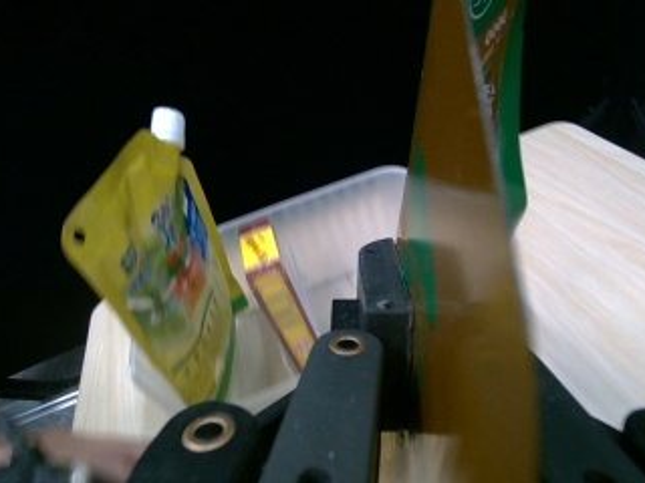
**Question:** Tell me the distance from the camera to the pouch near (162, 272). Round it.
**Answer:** Roughly 26 cm from the viewpoint.

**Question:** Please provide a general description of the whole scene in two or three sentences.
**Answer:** A black gripper holds a brown and green package close to the camera. Behind it, a translucent plastic container on a light wood-toned surface holds a yellow pouch and a slender dark red and yellow item. The background is almost entirely black.

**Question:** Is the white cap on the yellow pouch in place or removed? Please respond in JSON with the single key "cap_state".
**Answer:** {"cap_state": "in place"}

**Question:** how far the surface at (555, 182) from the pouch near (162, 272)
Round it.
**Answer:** Around 40 cm.

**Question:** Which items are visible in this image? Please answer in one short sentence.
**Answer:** The visible items include a yellow pouch with a white cap, a slender dark red and yellow item, a translucent container, a brown and green package, a black gripper and a light wood-toned surface.

